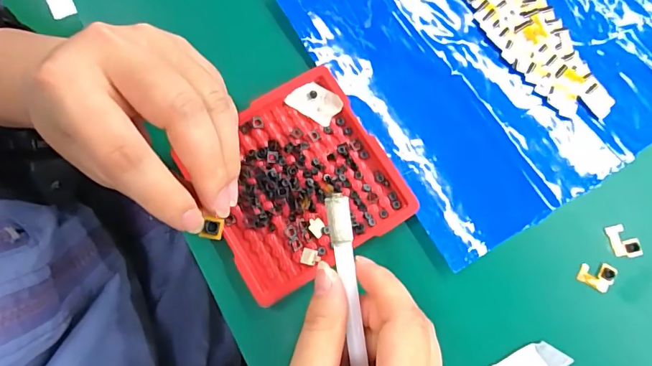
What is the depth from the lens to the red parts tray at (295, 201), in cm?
24.5
